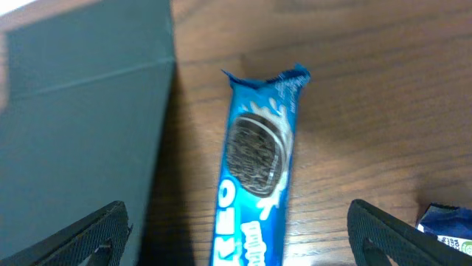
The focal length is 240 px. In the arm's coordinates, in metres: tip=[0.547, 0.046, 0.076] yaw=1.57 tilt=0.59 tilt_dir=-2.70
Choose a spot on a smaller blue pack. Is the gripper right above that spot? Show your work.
Smaller blue pack: at (445, 222)
Going straight down, the gripper lands at: (254, 200)
Offset right in the image ≈ 0.100 m
Offset up in the image ≈ -0.010 m
Image right, in the arm's axes = (cos(yaw), sin(yaw)) = (cos(1.57), sin(1.57)) = (0.001, 1.000)
Image up, in the arm's axes = (-sin(yaw), cos(yaw)) = (-1.000, 0.001)
Move = offset right × image right + offset up × image up = 0.100 × (0.001, 1.000) + (-0.010) × (-1.000, 0.001) = (0.010, 0.100) m
Target = tip + move = (0.547, 0.046) + (0.010, 0.100) = (0.557, 0.146) m
Distance to move = √(0.010² + 0.100²) = 0.100 m
Lined up (within 0.02 m)? 0.100 ≥ 0.02, so no
